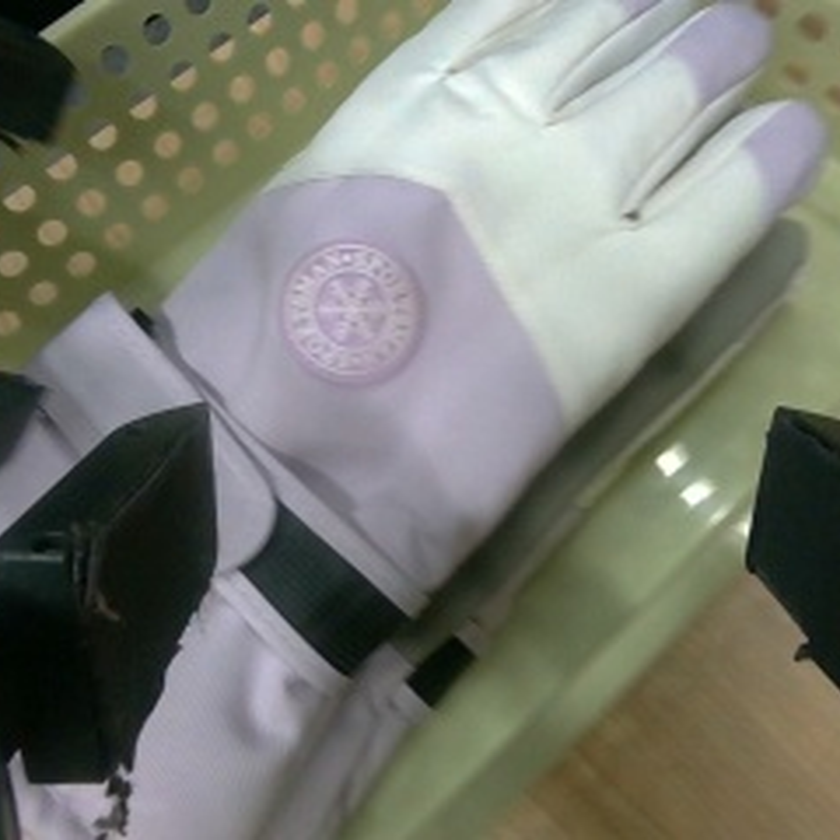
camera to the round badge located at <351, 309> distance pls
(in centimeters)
15.8 centimeters.
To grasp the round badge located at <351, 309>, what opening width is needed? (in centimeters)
2.8 centimeters.
